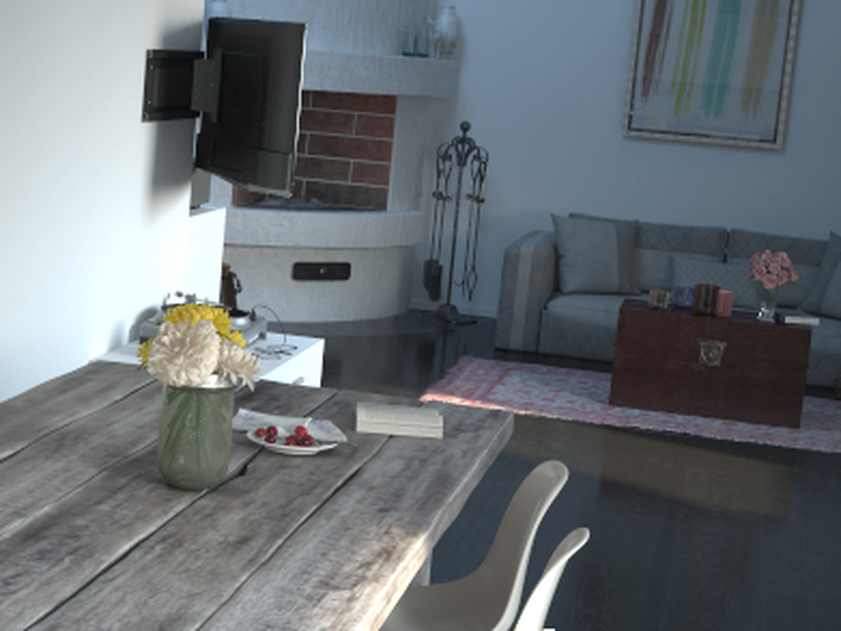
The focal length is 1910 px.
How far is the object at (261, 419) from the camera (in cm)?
444.7
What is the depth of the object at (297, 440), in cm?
423.4
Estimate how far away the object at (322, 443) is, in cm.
422.6
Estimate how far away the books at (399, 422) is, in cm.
458.3
